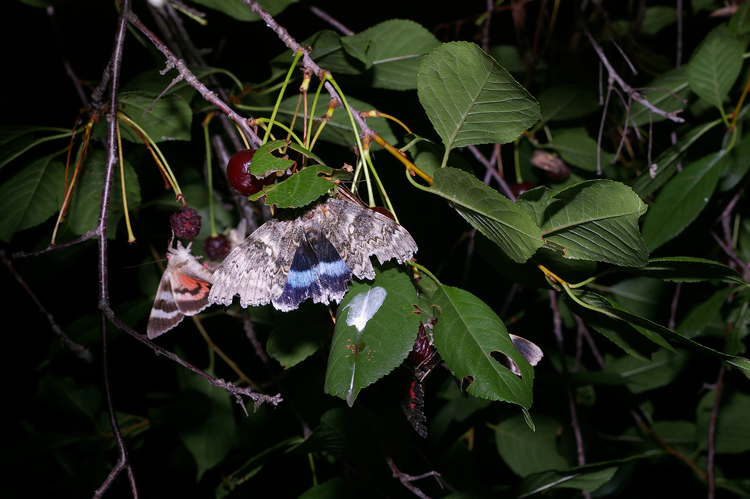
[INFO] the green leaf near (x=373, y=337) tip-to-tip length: 56 mm.
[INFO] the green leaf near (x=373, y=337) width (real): 33 mm.
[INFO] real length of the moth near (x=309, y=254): 81 mm.
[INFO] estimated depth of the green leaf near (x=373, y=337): 211 mm.
